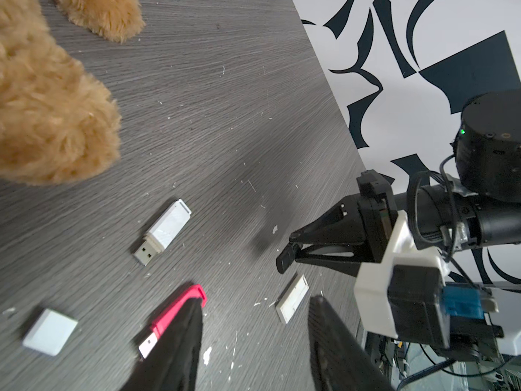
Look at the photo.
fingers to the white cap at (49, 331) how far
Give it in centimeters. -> It's 11.6 centimeters.
